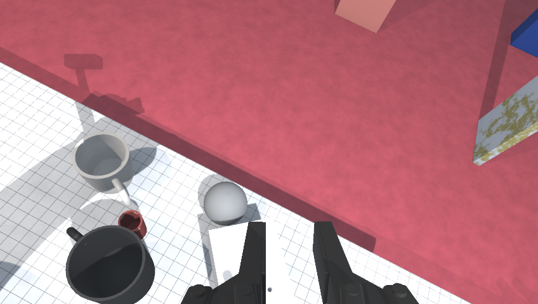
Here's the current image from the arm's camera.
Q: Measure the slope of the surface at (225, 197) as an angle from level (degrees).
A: 7
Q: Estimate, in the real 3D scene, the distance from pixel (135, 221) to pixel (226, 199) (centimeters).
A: 14
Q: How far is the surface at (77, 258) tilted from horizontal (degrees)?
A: 90
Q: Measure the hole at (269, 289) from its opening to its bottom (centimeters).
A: 1
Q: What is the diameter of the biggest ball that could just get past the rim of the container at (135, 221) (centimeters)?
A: 3
